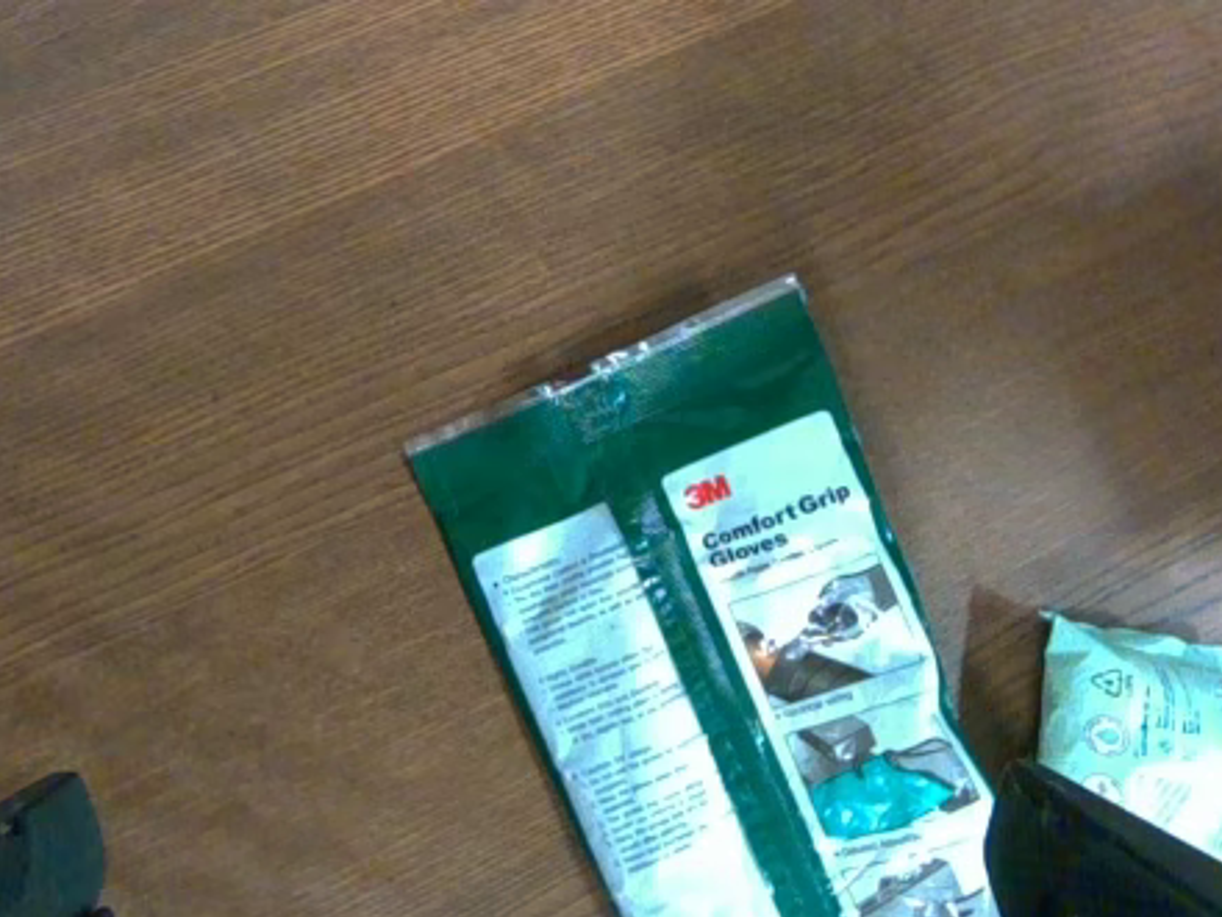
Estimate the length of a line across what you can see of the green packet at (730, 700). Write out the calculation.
Physical size ≈ 13.3 cm
Edges: (550, 769), (924, 627)
Apparent size = √((924 - 550)² + (769 - 627)²) = 400 px
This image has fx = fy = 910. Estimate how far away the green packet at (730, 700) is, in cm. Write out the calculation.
Depth = focal length · physical size / apparent size = 910 · 13.3 / 400 = 30.3 cm
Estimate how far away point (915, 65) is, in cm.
33.2
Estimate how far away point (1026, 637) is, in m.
0.33
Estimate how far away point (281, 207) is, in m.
0.31
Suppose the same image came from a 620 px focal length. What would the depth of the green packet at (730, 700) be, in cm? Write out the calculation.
Depth = focal length · physical size / apparent size = 620 · 13.3 / 400 = 20.6 cm
